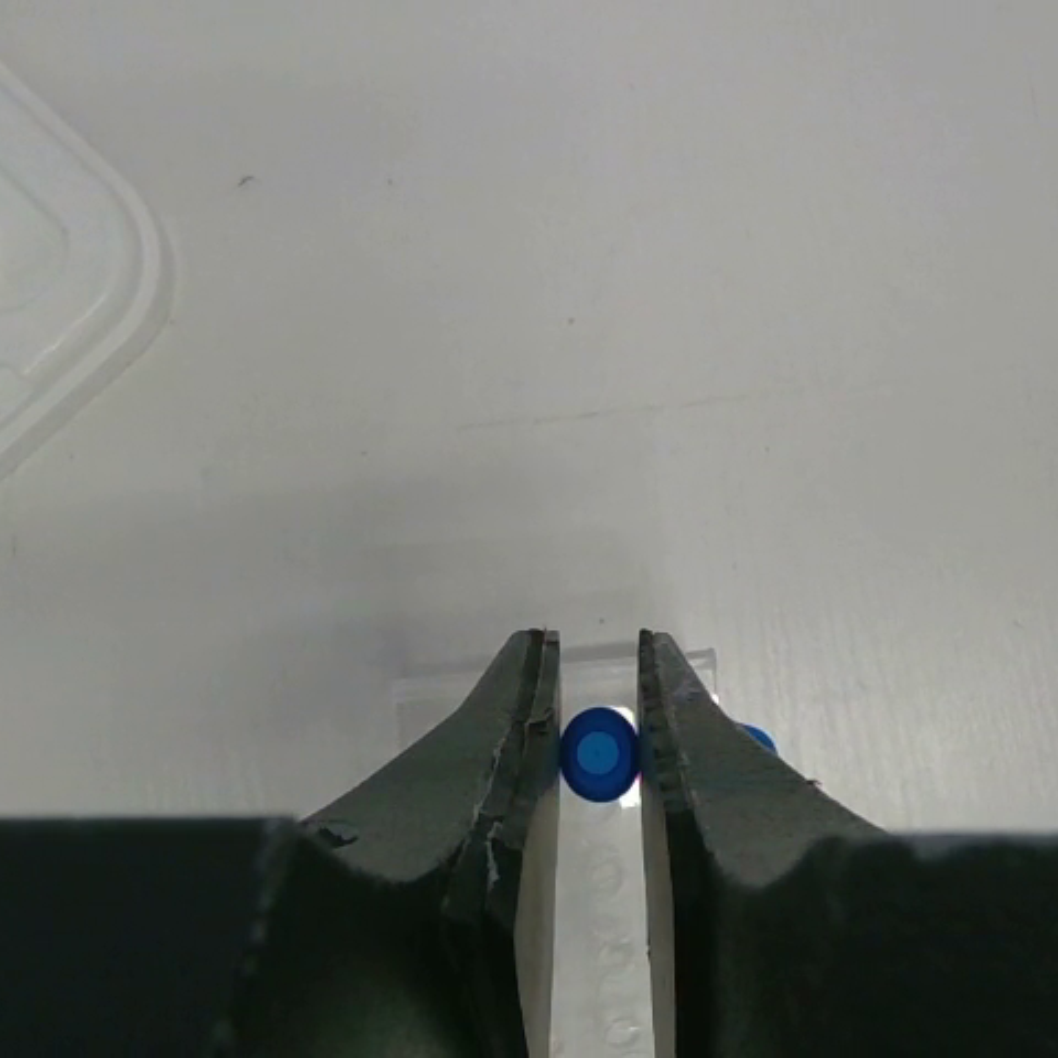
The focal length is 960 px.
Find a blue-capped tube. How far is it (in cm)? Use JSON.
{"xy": [598, 754], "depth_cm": 14.0}
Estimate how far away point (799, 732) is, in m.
0.256
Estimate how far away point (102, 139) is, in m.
0.265
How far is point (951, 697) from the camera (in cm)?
26.1
